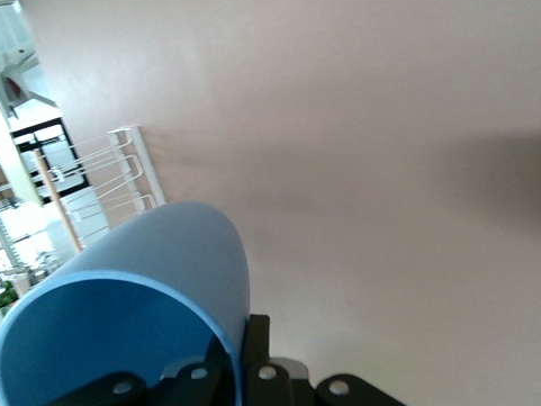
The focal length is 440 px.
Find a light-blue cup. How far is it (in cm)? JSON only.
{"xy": [141, 301], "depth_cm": 20.1}
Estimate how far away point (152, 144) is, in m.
0.795
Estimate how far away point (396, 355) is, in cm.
51.6
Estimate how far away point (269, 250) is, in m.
0.637
